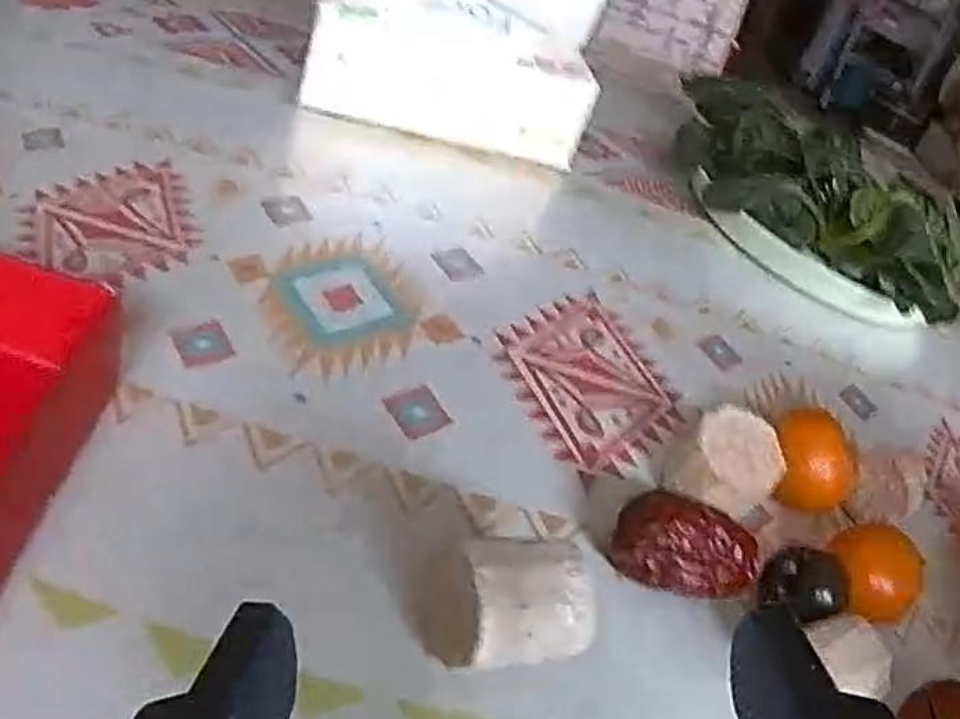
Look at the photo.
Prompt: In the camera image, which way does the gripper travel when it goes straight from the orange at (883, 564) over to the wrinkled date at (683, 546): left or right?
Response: left

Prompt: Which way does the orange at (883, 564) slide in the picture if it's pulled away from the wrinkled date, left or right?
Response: right

